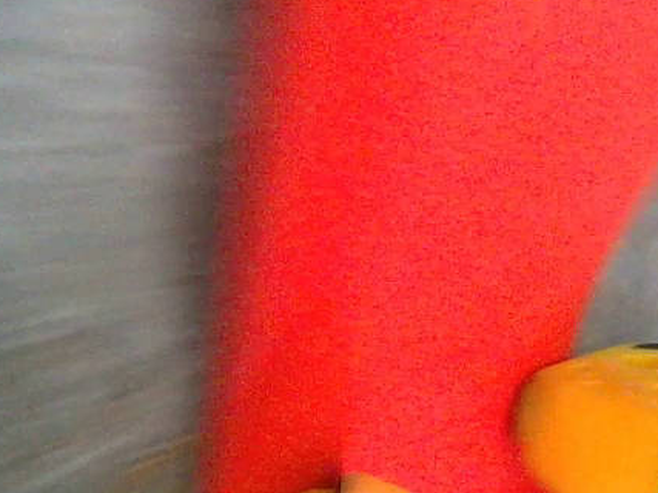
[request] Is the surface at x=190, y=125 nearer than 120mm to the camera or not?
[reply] yes
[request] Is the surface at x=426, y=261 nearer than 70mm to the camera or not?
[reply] no
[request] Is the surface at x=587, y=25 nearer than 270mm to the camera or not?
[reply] yes
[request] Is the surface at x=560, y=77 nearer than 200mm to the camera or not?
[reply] yes
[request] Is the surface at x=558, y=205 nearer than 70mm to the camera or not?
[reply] no
